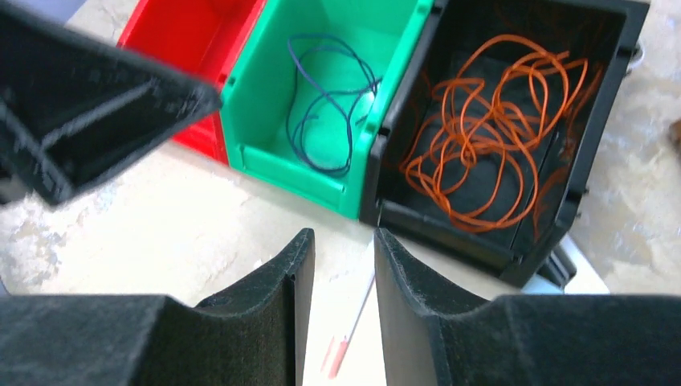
Question: gap between jaw tips and the green plastic bin located at <377, 24>?
1: 167 millimeters
2: 118 millimeters
3: 236 millimeters
4: 83 millimeters
Answer: 3

Question: sideways move needed to align with the black plastic bin located at <585, 27>?
1: left 154 millimeters
2: right 154 millimeters
Answer: 2

Question: At what distance from the camera does the black plastic bin located at <585, 27> appear?
1: 220 millimeters
2: 115 millimeters
Answer: 1

